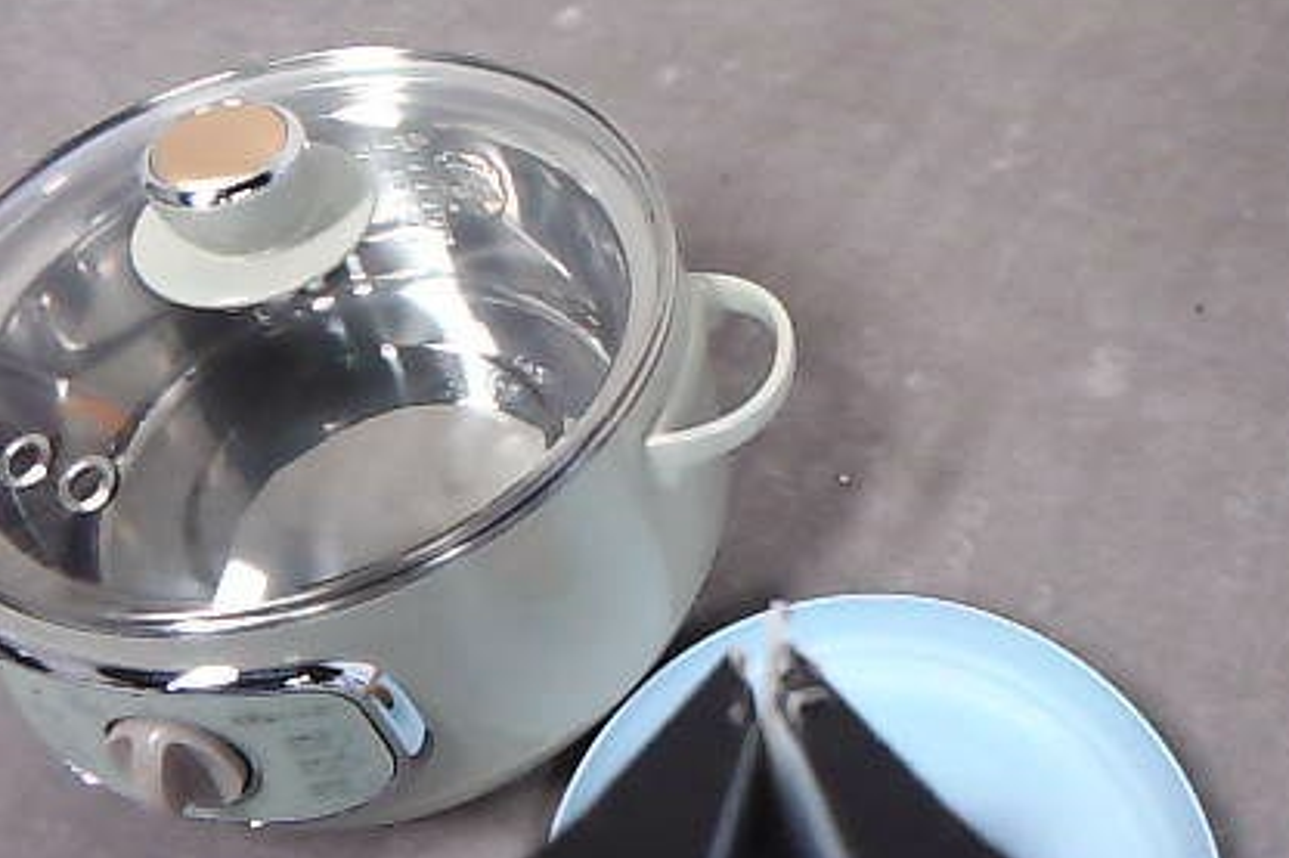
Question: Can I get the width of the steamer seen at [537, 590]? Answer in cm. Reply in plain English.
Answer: The steamer seen at [537, 590] measures 24.2 centimeters across.

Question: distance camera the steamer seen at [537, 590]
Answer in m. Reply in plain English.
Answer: The z-distance from the camera to the steamer seen at [537, 590] is 0.398 meters.

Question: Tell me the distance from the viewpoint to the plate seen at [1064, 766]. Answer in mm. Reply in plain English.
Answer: The plate seen at [1064, 766] has a depth from the camera of 445 millimeters.

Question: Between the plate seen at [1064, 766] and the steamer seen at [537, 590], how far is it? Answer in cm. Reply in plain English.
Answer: The estimated distance from the plate seen at [1064, 766] to the steamer seen at [537, 590] is 17.8 centimeters.

